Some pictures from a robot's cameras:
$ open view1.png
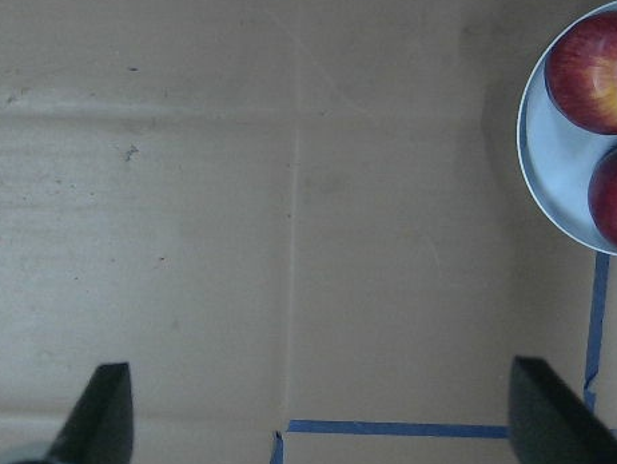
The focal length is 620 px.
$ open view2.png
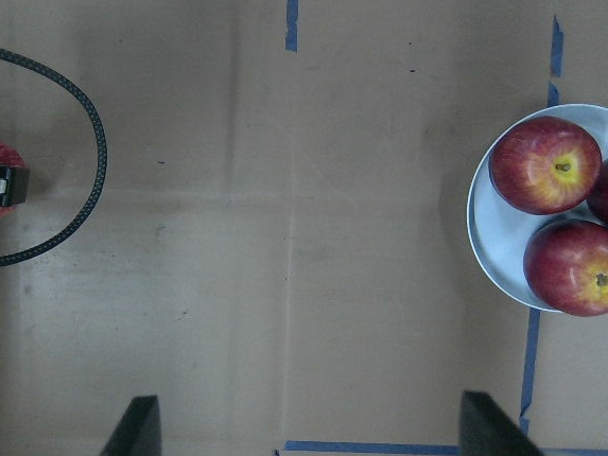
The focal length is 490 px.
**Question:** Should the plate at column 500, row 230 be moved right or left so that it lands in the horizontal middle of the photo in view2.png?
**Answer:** left

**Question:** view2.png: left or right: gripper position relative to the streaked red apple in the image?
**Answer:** left

